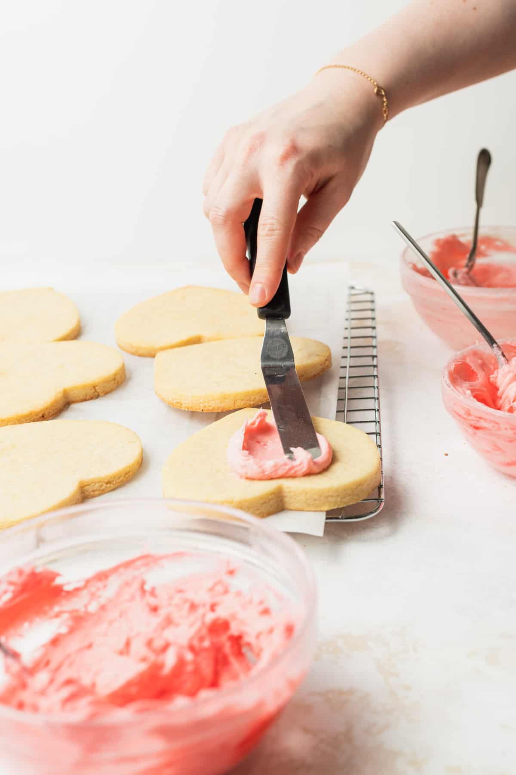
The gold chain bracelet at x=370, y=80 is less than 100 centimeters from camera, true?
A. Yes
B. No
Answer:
A. Yes
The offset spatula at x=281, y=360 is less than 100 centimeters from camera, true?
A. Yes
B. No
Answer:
A. Yes
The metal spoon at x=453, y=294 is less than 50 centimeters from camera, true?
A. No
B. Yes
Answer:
A. No
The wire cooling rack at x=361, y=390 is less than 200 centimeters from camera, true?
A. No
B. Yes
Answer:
B. Yes
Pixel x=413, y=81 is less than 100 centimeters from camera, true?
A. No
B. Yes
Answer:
B. Yes
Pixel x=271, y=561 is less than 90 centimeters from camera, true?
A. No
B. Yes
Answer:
B. Yes
